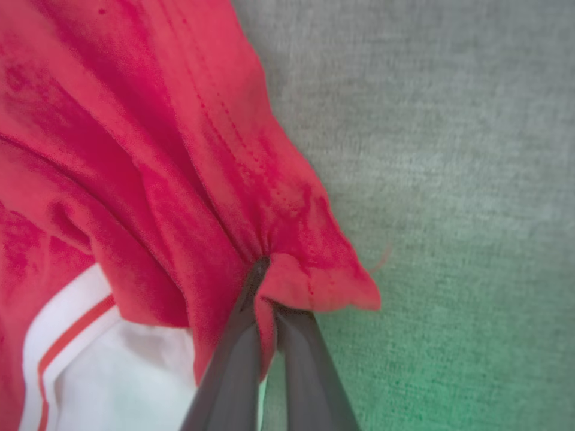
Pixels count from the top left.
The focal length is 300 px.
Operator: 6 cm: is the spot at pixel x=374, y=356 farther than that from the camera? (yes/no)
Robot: Yes
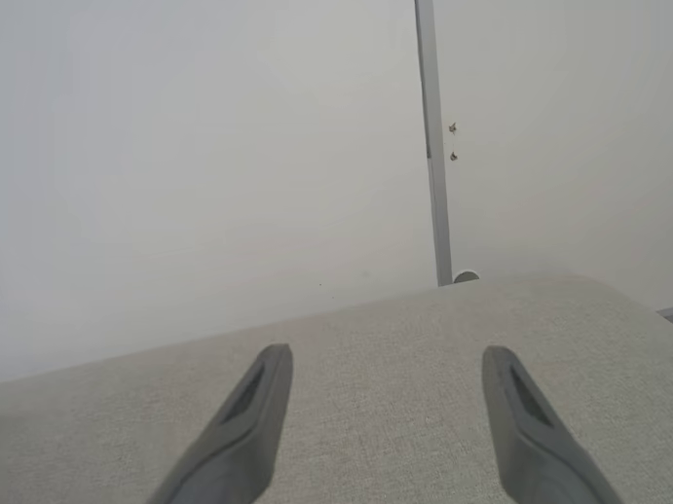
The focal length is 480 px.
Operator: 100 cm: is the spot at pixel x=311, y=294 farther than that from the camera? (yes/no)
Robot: No
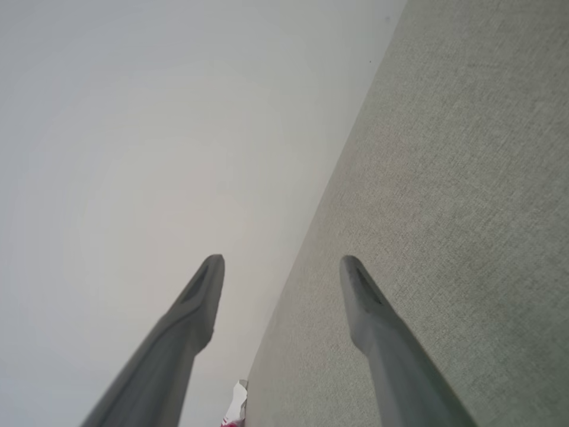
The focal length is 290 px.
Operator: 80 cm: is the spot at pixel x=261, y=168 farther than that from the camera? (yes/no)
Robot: No
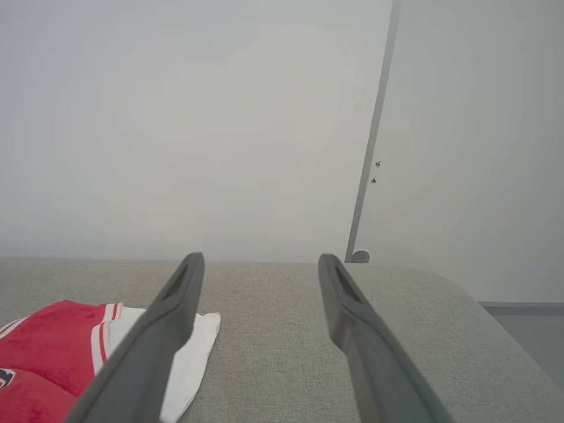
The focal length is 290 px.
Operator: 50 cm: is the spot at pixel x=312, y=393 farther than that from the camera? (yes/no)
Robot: No
